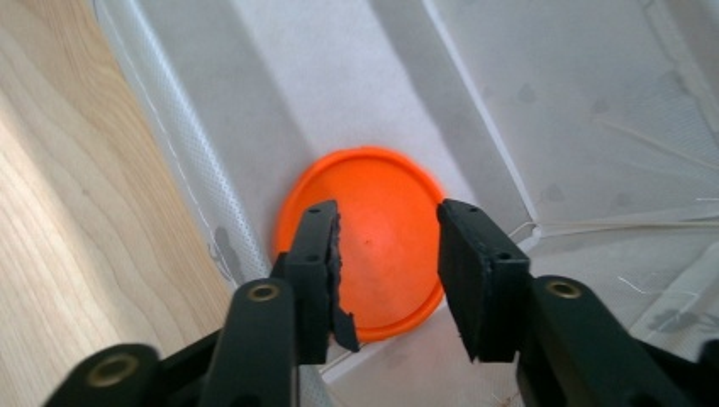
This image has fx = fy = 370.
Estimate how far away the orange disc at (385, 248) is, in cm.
27.7
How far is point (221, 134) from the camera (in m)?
0.292
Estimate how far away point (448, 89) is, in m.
0.361
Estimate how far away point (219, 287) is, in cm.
27.0
